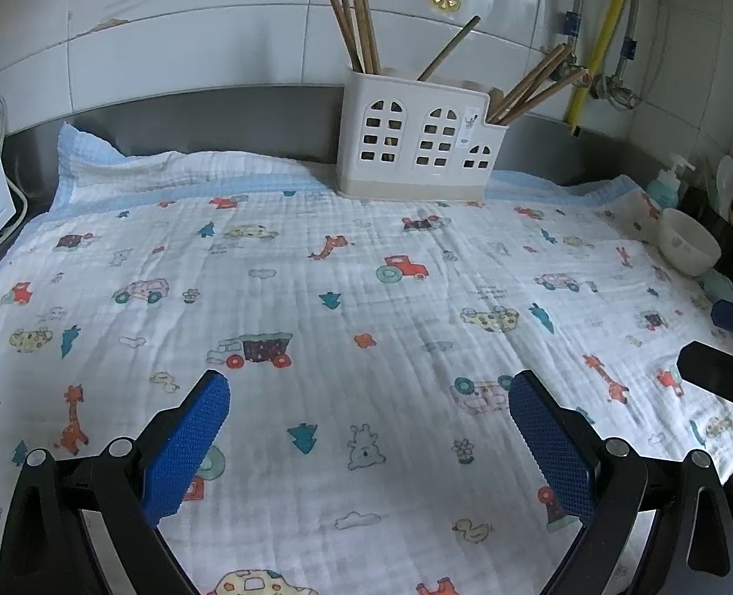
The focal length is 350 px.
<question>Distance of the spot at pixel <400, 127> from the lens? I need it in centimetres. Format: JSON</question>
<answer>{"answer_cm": 32.7}</answer>
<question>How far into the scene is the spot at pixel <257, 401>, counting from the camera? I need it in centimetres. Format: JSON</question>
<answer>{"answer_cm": 18.9}</answer>
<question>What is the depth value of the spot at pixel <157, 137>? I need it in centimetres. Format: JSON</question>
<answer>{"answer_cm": 34.8}</answer>
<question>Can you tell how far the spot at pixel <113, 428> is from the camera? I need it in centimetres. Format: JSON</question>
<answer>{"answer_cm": 15.3}</answer>
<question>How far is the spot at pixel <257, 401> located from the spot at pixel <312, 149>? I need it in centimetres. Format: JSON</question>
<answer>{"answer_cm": 34.0}</answer>
